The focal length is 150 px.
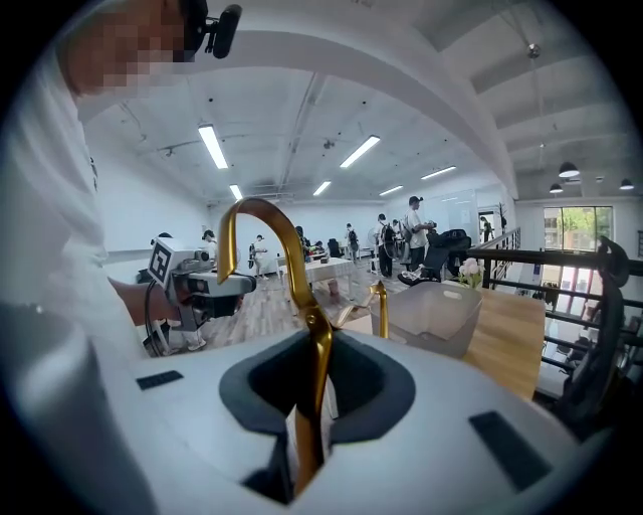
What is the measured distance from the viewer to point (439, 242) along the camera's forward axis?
2.156 metres

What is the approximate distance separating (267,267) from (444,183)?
6996 millimetres

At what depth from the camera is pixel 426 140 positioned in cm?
306.1

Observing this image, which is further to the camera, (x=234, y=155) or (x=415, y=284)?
(x=234, y=155)

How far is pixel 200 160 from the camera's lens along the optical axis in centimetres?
252.8

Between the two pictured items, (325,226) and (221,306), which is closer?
(221,306)

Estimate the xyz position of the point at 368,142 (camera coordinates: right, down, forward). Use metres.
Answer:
(0.805, -1.963, 2.235)

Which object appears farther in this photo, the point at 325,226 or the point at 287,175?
the point at 325,226

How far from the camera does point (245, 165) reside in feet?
10.989

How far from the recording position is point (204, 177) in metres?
3.201

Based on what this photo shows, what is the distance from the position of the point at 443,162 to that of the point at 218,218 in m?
8.056

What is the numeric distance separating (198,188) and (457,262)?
664.8 centimetres

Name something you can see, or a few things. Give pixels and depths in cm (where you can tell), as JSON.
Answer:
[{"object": "hanger", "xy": [317, 361]}, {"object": "container", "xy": [433, 314], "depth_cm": 53.2}]

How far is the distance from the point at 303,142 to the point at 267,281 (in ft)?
13.504

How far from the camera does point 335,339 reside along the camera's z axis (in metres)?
0.093

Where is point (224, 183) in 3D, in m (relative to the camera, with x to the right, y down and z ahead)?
(-2.946, -2.143, 3.864)

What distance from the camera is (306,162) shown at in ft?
12.703

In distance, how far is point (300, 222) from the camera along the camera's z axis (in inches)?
220.50
